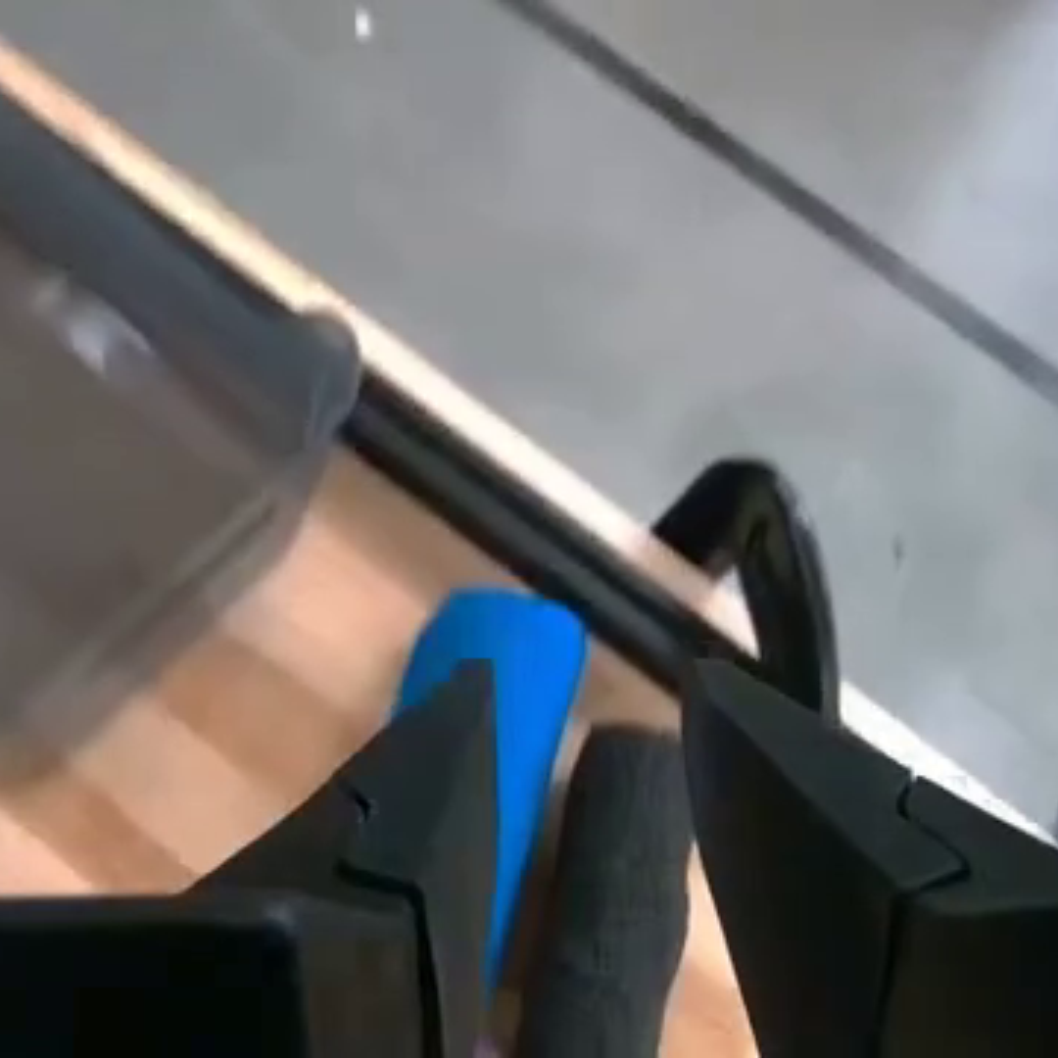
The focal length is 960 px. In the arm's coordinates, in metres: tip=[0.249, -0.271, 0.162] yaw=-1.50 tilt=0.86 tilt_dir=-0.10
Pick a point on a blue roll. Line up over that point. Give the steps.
Blue roll: pixel (536, 680)
Going straight down, the gripper lands at: (430, 888)
Offset right in the picture ≈ 0.023 m
Offset up in the picture ≈ 0.050 m
Picture right, in the arm's axes = (cos(yaw), sin(yaw)) = (cos(-1.50), sin(-1.50)) = (0.071, -0.997)
Picture up, in the arm's axes = (-sin(yaw), cos(yaw)) = (0.997, 0.071)
Move = offset right × picture right + offset up × picture up = 0.023 × (0.071, -0.997) + 0.050 × (0.997, 0.071) = (0.051, -0.019) m
Goal = tip + move = (0.249, -0.271) + (0.051, -0.019) = (0.300, -0.290) m
Length of the move = √(0.051² + (-0.019)²) = 0.054 m
Lined up already (within 0.02 m)? 0.054 ≥ 0.02, so no
